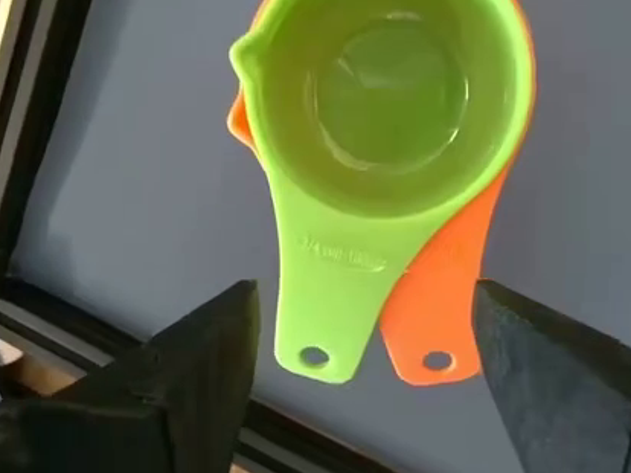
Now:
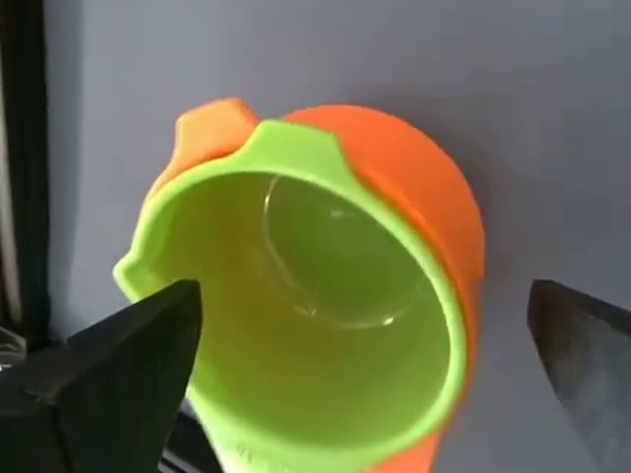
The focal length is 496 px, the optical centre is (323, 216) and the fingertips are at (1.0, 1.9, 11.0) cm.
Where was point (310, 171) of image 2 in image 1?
out of view
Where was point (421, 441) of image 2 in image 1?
[487, 189]
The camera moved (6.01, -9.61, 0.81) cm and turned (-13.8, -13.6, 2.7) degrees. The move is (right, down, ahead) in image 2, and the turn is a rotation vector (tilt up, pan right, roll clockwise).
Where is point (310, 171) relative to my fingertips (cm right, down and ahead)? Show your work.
Match in image 1: out of view, so can't triangulate
Depth ≈ 9.2 cm
Right of the camera = (x - centre x) × depth / focal length = (310 - 323) × 9.2 / 496 = -0.2 cm
Down from the camera = (y - centre y) × depth / focal length = (171 - 216) × 9.2 / 496 = -0.8 cm
Offset = (right, down, depth) - fingertips = (-0.2, -0.8, 9.2) - (1.0, 1.9, 11.0) = (-1.2, -2.7, -1.8) cm
Would the fingertips close on that exact spot? no
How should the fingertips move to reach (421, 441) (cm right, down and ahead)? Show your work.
Match in image 1: (487, 189)
Lens distortion: small
Corrected for the turn = (487, 189) rotated by (13.8, 13.6, -2.7) degrees = (640, 41)
Parallax in y = 41 - 441 = -400 px
Pixels from centre = 41 - 216 = -175 px
Depth = (focal length × move down - pixels from centre × move ahead) / parallax = (496 × (-9.61) - (-175) × 0.81) / (-400) = (-4766.56 - (-141.75)) / (-400) = -4624.81 / (-400) = 11.6 cm
Right of the camera = (x - centre x) × depth / focal length = (421 - 323) × 11.6 / 496 = 2.3 cm
Down from the camera = (y - centre y) × depth / focal length = (441 - 216) × 11.6 / 496 = 5.3 cm
Offset = (right, down, depth) - fingertips = (2.3, 5.3, 11.6) - (1.0, 1.9, 11.0) = (1.3, 3.4, 0.6) cm
Would the fingertips close on that exact spot? no
